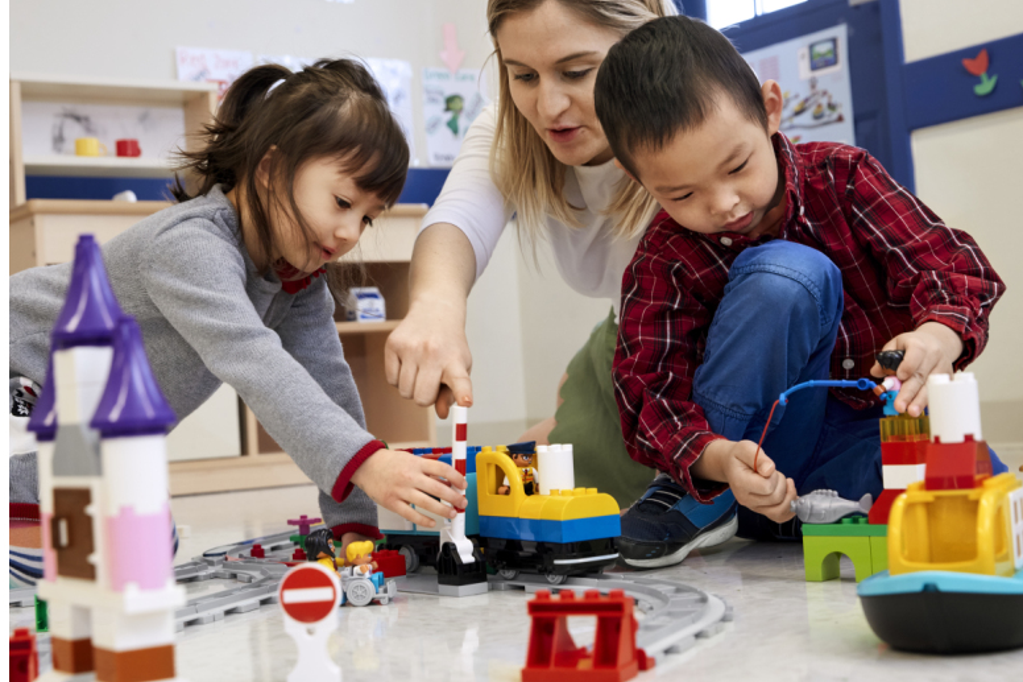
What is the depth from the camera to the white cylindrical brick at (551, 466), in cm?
93.5
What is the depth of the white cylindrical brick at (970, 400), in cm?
65.5
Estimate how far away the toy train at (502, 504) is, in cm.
93.0
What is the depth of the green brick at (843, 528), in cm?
85.9
